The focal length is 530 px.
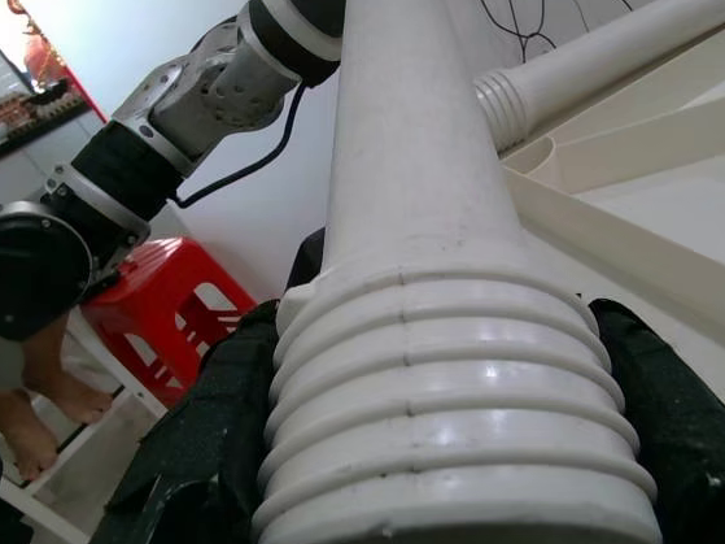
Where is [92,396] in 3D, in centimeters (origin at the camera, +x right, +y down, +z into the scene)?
(-55.4, 25.6, 110.8)

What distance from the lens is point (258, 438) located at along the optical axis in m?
0.068

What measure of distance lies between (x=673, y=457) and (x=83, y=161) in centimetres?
31.2

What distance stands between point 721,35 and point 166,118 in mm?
338

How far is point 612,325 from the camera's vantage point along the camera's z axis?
3.17 inches

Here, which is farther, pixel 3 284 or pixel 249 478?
pixel 3 284

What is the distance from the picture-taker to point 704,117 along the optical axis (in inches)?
11.15

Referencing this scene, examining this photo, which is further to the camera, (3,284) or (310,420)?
(3,284)

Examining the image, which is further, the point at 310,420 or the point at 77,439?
the point at 77,439

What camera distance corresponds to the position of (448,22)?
0.150m

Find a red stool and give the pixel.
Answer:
(188,312)

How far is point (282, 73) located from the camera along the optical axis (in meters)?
0.288

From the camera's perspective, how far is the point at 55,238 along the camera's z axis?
289 millimetres

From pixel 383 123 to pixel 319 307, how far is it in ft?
0.143

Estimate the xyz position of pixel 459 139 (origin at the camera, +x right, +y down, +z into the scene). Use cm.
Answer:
(1.7, -2.3, 9.1)

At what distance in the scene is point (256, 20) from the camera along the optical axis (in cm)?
27.3

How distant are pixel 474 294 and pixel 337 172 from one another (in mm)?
45

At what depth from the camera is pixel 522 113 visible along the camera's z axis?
12.13 inches
